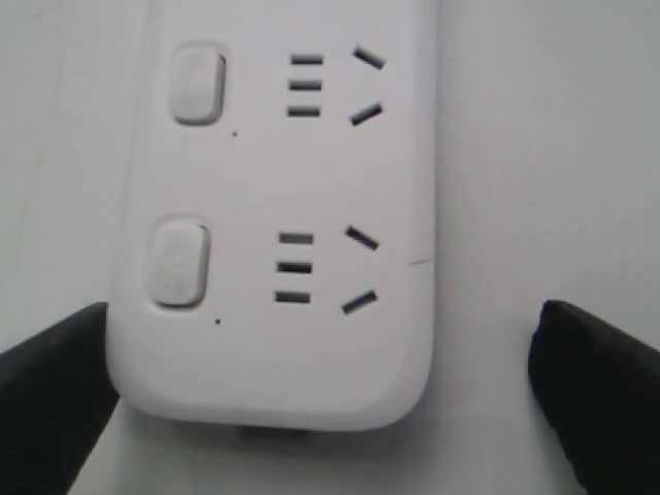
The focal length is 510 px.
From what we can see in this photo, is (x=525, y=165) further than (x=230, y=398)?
Yes

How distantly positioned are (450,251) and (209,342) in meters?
0.068

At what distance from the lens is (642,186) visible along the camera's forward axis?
0.136 metres

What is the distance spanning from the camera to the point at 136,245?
0.111 meters

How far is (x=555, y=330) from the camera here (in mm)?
114

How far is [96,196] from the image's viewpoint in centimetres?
14.7

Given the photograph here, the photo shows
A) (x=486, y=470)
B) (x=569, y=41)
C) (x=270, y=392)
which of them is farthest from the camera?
(x=569, y=41)

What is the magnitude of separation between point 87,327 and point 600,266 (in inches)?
4.85

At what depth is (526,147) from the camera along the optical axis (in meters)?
0.141

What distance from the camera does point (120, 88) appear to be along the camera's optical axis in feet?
0.502

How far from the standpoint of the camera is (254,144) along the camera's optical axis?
11.5cm

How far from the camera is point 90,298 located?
141 mm

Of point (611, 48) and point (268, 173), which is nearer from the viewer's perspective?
point (268, 173)

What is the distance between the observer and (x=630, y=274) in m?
0.132

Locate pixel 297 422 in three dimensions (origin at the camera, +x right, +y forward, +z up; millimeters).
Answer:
(-6, 101, -39)

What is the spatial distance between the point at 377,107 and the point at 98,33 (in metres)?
0.098

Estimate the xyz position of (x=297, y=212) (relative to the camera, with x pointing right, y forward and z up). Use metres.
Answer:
(-0.007, 0.110, 0.003)

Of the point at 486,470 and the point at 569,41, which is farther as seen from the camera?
the point at 569,41

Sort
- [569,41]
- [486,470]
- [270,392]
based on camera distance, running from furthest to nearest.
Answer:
[569,41] > [486,470] > [270,392]

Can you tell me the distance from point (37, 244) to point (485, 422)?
130mm

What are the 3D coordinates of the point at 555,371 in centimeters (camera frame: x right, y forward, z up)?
(5.1, 11.4, -3.3)

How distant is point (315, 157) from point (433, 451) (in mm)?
78
